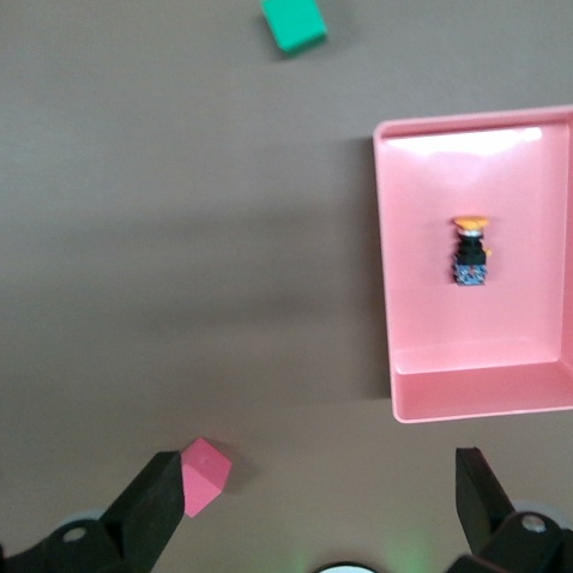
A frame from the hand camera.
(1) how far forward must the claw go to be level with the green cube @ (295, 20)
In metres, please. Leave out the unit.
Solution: 0.329
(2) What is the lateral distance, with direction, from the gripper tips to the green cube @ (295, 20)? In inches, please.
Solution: left by 1.6
